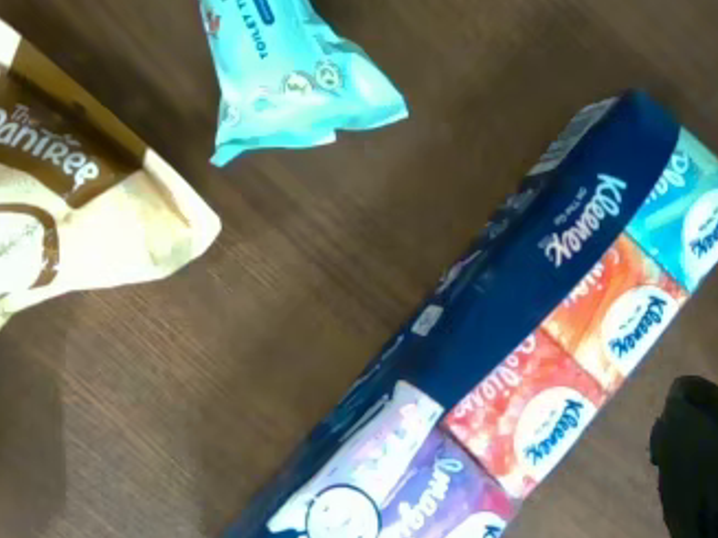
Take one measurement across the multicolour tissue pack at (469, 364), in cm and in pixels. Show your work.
Physical span ≈ 7.8 cm
Opposite edges: (414, 317), (570, 449)
Apparent span = √((570 − 414)² + (449 − 317)²) = 204 px
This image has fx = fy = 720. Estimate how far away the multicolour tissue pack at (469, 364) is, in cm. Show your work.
Depth = focal length × physical span / apparent span = 720 × 7.8 / 204 = 27.5 cm
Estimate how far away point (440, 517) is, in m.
0.260
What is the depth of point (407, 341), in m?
0.302
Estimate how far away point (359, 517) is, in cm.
25.6
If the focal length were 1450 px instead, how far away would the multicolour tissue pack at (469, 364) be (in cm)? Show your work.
Depth = focal length × physical span / apparent span = 1450 × 7.8 / 204 = 55.4 cm
